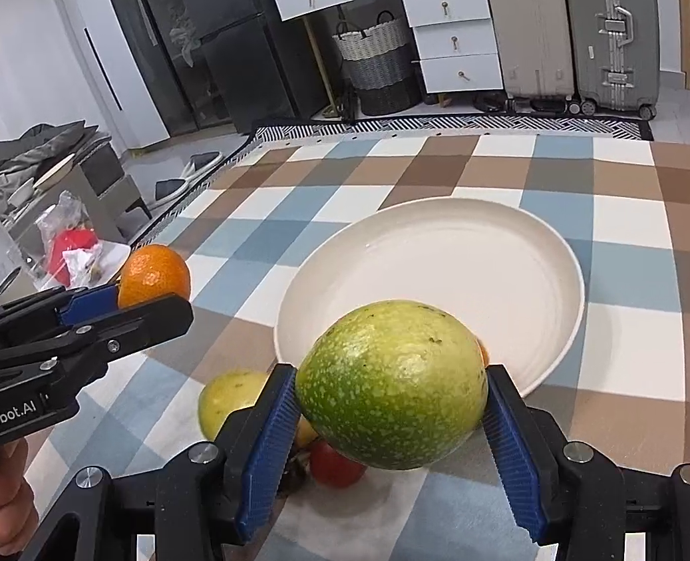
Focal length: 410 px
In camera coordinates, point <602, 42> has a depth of 1207 mm.
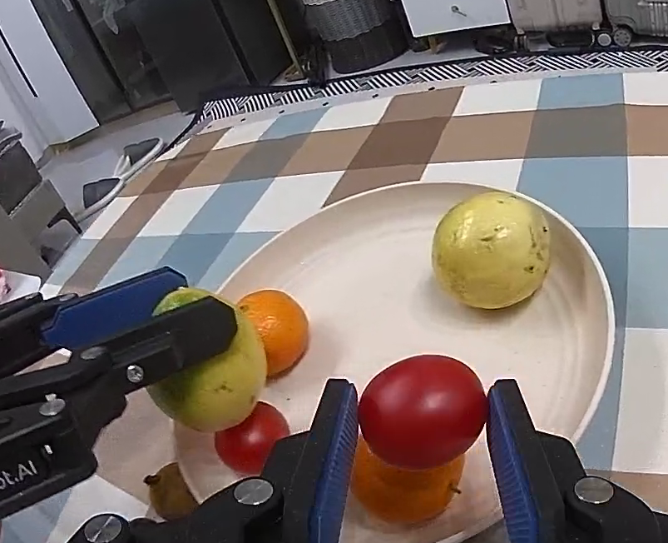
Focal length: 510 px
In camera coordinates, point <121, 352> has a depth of 143 mm.
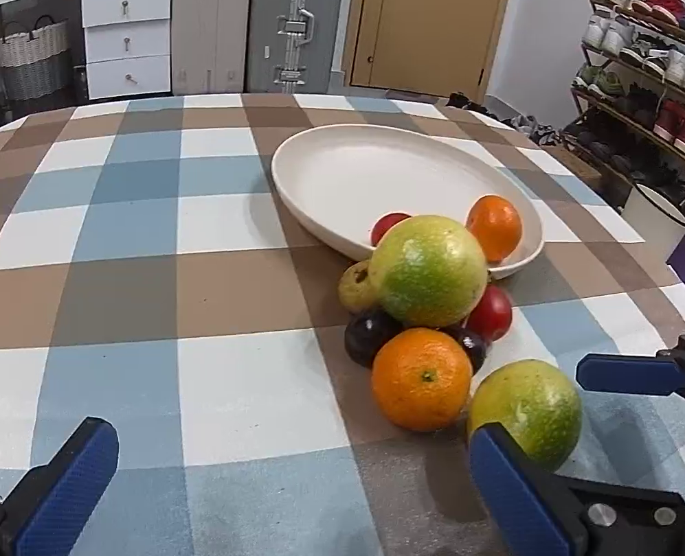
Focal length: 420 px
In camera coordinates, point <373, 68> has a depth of 2451 mm.
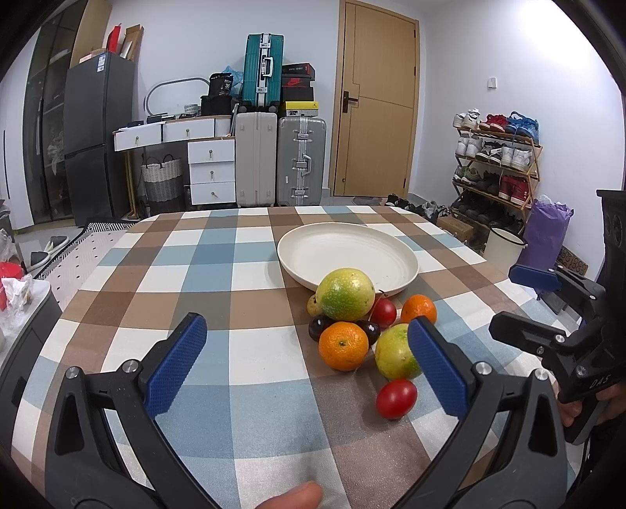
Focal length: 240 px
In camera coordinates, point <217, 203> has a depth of 1994 mm.
